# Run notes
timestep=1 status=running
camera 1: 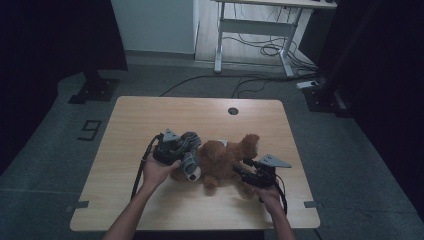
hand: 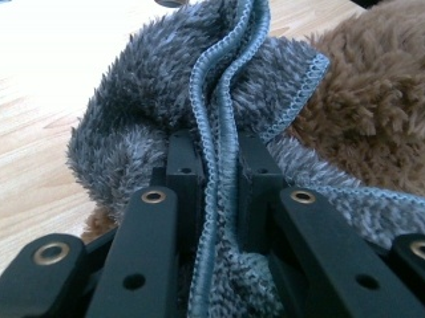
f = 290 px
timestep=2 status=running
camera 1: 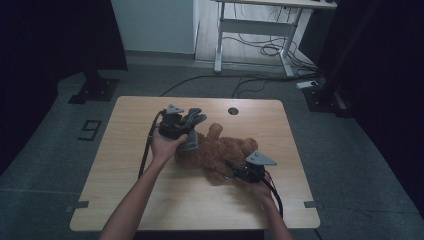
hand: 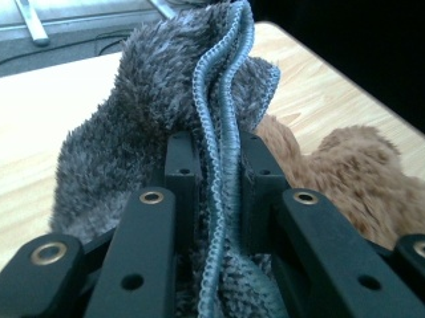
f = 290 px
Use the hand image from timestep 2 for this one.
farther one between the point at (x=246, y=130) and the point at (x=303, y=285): The point at (x=246, y=130)
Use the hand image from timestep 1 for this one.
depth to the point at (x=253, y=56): 4.4 inches
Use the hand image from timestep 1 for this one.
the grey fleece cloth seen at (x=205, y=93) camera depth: 4.1 inches
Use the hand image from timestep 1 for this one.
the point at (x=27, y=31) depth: 12.3 inches
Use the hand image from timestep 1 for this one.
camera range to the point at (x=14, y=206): 7.9 inches
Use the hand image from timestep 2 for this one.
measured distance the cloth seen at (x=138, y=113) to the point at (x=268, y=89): 2.3 inches
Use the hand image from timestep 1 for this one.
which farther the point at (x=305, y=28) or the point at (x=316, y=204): The point at (x=305, y=28)
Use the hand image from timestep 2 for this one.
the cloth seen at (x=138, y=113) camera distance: 4.8 inches
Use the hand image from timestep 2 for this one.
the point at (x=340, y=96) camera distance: 18.3 inches
